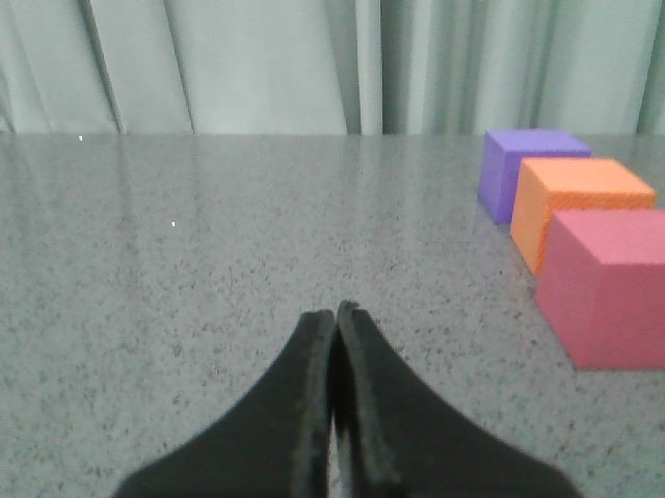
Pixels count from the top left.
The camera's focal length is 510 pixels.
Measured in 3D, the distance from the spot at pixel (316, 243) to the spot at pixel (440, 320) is 4.7 inches.
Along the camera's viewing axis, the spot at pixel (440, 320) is 11.0 inches out.
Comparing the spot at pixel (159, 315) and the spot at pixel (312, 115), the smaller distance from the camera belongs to the spot at pixel (159, 315).
